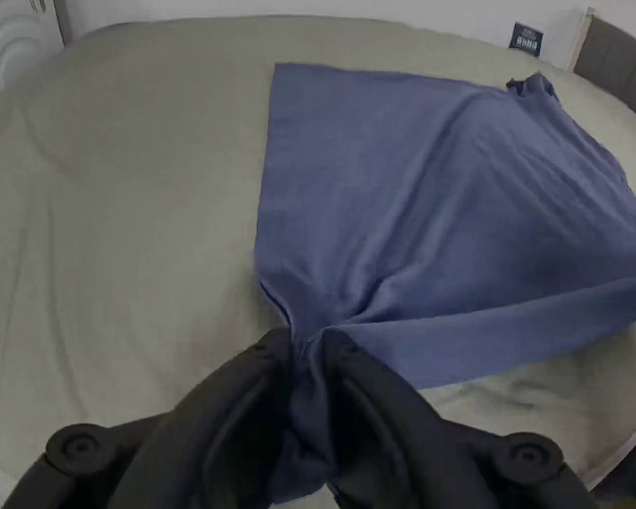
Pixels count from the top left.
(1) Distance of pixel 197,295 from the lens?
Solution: The camera is 0.189 m from pixel 197,295.
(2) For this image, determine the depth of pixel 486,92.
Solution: Approximately 0.401 m.
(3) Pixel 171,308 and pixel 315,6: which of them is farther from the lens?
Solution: It's pixel 315,6.
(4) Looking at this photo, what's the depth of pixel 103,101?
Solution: Depth: 0.327 m.
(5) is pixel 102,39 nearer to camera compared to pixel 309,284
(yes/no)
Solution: no
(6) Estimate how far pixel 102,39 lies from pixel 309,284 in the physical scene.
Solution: Somewhere around 0.969 m.
